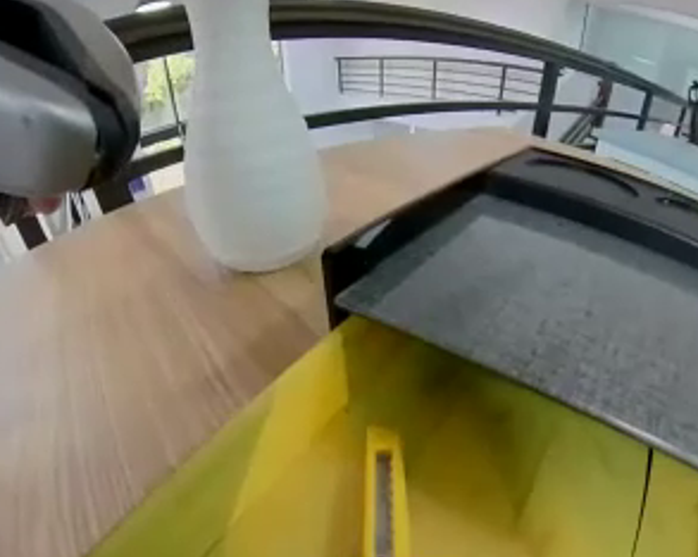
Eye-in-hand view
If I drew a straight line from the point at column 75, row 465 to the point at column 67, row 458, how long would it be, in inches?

Approx. 0.3in.

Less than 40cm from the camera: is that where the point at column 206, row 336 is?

Yes.

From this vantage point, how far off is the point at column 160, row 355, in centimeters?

Approx. 21.3cm.

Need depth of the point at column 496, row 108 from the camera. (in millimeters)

Approx. 1113mm.

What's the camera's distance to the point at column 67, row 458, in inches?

Approx. 6.0in.

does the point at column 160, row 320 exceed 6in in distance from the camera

Yes.

